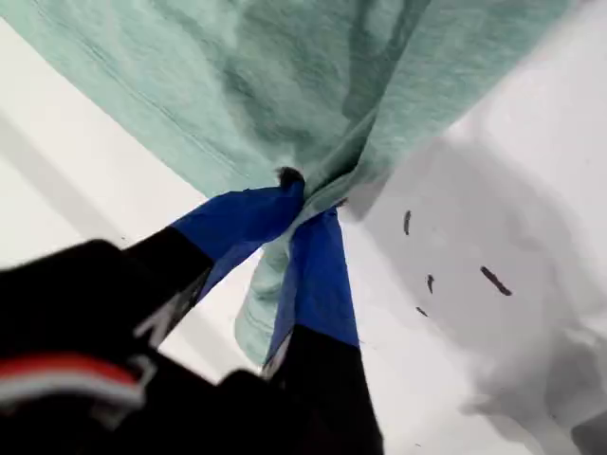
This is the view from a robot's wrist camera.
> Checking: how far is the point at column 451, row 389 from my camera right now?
approximately 21.2 centimeters
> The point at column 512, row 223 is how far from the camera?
approximately 15.5 centimeters
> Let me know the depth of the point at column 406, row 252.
approximately 17.9 centimeters
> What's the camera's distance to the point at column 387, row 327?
approximately 20.4 centimeters
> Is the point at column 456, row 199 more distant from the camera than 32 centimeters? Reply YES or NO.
NO
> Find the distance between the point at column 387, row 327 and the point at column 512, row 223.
approximately 7.4 centimeters
